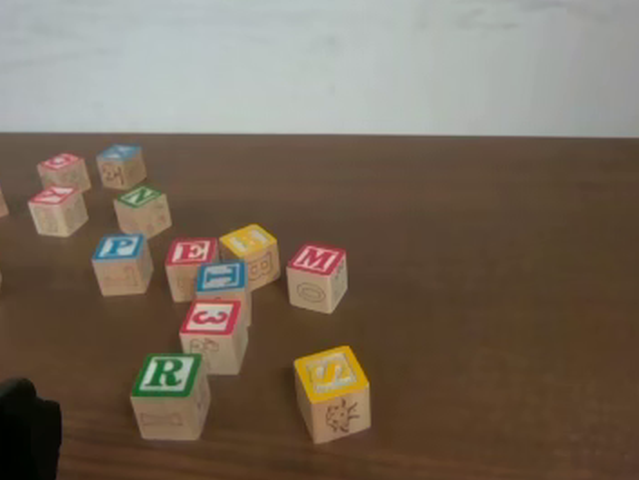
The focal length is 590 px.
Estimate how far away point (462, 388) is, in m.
0.32
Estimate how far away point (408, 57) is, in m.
0.59
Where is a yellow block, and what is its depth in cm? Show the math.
Pixel: (332, 375)
Edges: (303, 382), (358, 366)
Apparent size = √((358 - 303)² + (382 - 366)²) = 57 px
Real size ≈ 2.9 cm
Depth = focal length × real size / apparent size = 590 × 2.9 / 57 = 30.0 cm
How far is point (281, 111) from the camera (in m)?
0.64
